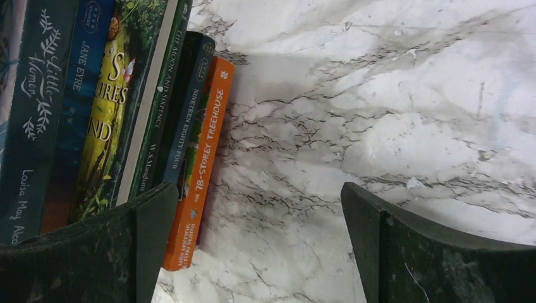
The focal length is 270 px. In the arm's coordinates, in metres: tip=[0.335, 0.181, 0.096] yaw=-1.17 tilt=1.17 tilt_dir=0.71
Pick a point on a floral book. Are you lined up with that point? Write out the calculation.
Floral book: pixel (36, 20)
Going straight down, the gripper lands at: (322, 192)
Gap right in the picture ≈ -0.069 m
Gap up in the picture ≈ 0.079 m
Picture right, in the arm's axes = (cos(yaw), sin(yaw)) = (cos(-1.17), sin(-1.17)) = (0.390, -0.921)
Picture up, in the arm's axes = (-sin(yaw), cos(yaw)) = (0.921, 0.390)
Move = gap right · picture right + gap up · picture up = -0.069 · (0.390, -0.921) + 0.079 · (0.921, 0.390) = (0.046, 0.094) m
New position = tip + move = (0.335, 0.181) + (0.046, 0.094) = (0.381, 0.275) m
Distance to move = √(0.046² + 0.094²) = 0.105 m
Lined up (within 0.02 m)? 0.105 ≥ 0.02, so no
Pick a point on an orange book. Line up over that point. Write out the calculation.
Orange book: pixel (186, 222)
Going straight down, the gripper lands at: (322, 192)
Gap right in the picture ≈ -0.115 m
Gap up in the picture ≈ -0.024 m
Picture right, in the arm's axes = (cos(yaw), sin(yaw)) = (cos(-1.17), sin(-1.17)) = (0.390, -0.921)
Picture up, in the arm's axes = (-sin(yaw), cos(yaw)) = (0.921, 0.390)
Move = gap right · picture right + gap up · picture up = -0.115 · (0.390, -0.921) + (-0.024) · (0.921, 0.390) = (-0.067, 0.097) m
New position = tip + move = (0.335, 0.181) + (-0.067, 0.097) = (0.268, 0.278) m
Distance to move = √((-0.067)² + 0.097²) = 0.118 m
Lined up before the move (within 0.02 m)? 0.118 ≥ 0.02, so no
